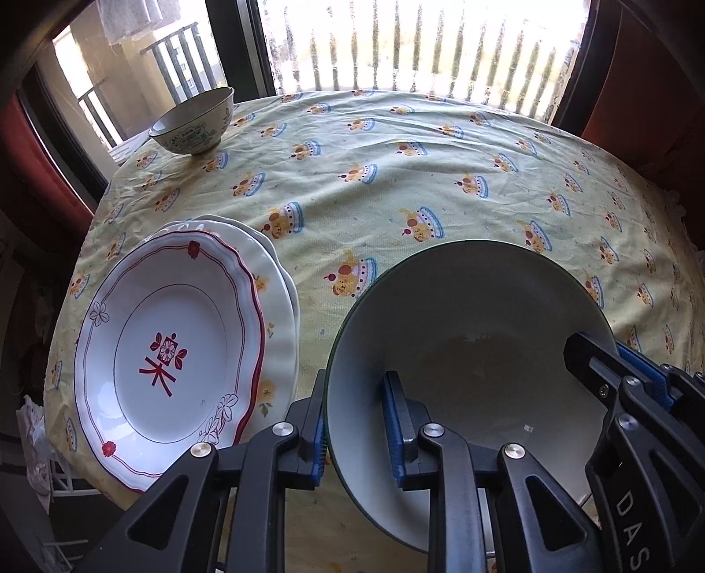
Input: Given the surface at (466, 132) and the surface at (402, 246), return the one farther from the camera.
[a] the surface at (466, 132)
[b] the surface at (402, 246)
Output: a
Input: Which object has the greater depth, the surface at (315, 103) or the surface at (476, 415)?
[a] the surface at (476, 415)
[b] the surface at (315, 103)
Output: b
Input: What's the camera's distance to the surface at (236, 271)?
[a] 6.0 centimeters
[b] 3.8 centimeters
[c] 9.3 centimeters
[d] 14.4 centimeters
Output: d
